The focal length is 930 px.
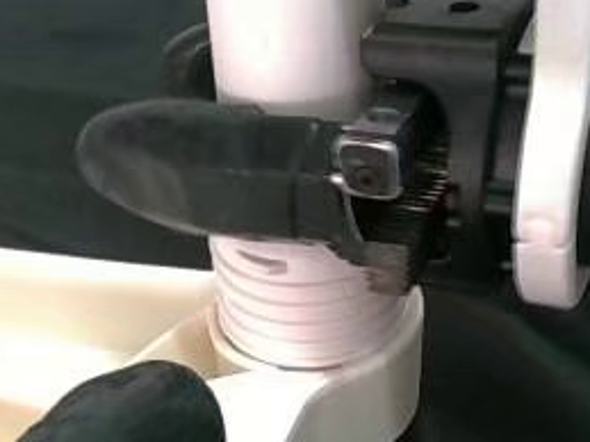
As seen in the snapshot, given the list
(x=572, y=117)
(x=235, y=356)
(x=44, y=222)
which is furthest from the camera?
(x=44, y=222)

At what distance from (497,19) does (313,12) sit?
35 millimetres

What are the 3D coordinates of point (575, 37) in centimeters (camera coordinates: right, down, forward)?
(4.6, -3.0, 15.5)

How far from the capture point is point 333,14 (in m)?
0.183

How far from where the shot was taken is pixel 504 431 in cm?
23.5

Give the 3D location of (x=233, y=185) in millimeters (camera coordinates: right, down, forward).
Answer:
(-11, -6, 179)

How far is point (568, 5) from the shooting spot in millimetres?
153

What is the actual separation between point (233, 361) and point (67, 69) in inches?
9.47

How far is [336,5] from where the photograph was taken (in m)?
0.183

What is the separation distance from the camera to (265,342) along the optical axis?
217 millimetres

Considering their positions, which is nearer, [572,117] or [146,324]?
[572,117]

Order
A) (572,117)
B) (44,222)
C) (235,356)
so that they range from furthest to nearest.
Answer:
1. (44,222)
2. (235,356)
3. (572,117)

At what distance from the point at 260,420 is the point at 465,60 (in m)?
0.090

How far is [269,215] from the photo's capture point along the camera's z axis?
179mm

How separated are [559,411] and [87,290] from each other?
130mm

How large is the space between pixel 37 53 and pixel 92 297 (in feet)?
0.729

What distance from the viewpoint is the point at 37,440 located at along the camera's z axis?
0.261 feet

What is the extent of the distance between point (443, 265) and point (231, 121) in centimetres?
5.0

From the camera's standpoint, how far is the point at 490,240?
0.176 meters

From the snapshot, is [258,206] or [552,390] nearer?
[258,206]

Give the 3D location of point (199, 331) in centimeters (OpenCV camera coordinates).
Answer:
(-2.4, 2.8, 23.7)

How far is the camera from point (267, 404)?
8.26 inches
